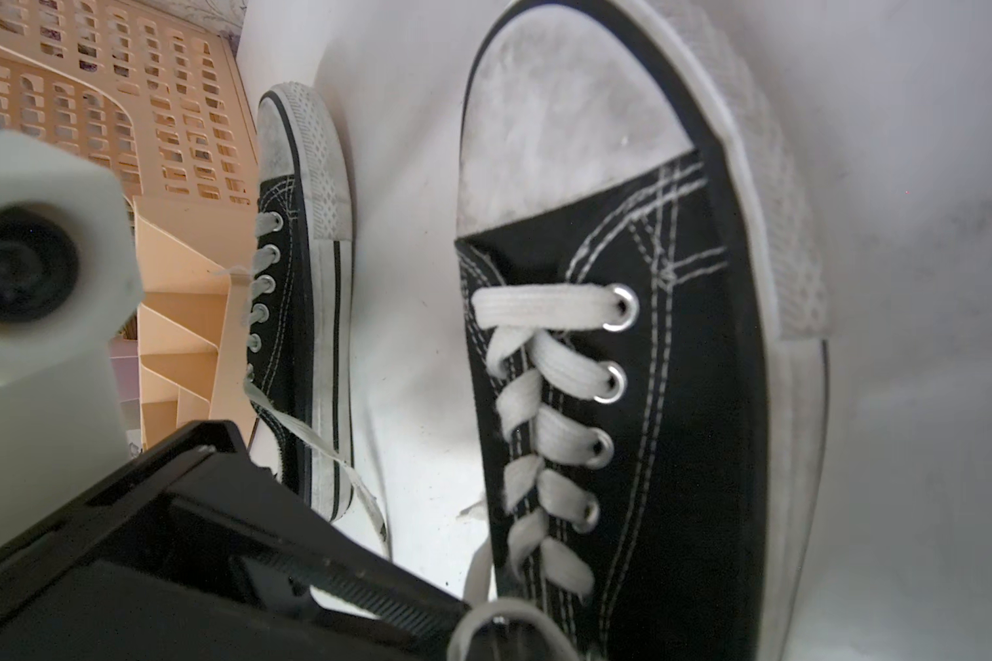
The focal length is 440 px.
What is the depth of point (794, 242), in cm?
8.0
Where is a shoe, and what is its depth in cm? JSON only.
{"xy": [647, 315], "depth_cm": 9.2}
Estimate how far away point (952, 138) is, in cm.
7.6
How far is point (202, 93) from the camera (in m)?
0.397
